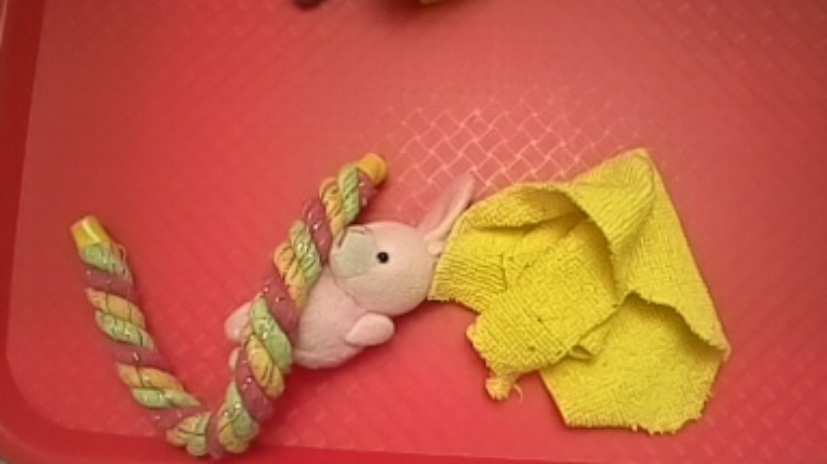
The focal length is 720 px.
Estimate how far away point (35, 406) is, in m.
0.289
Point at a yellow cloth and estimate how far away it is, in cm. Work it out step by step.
Location: (579, 279)
Opposite edges: (525, 183), (624, 425)
Size in the image = √((624 - 525)² + (425 - 183)²) = 261 px
Physical size ≈ 10.1 cm
Depth = focal length × physical size / size in the image = 720 × 10.1 / 261 = 27.9 cm
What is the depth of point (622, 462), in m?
0.279
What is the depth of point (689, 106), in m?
0.287
